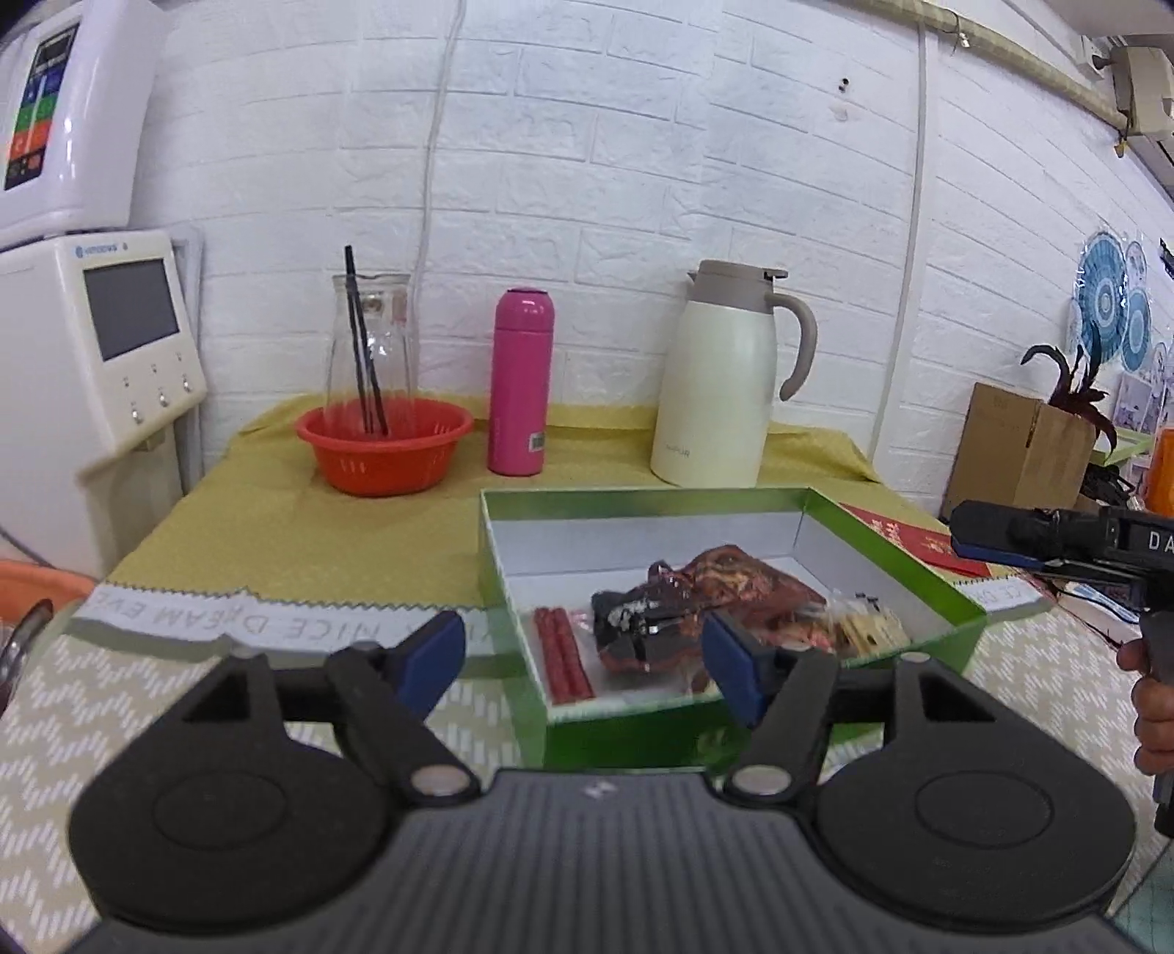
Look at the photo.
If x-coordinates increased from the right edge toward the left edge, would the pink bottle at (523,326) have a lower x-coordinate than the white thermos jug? No.
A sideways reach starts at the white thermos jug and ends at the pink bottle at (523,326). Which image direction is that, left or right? Left.
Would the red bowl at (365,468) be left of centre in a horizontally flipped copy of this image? No.
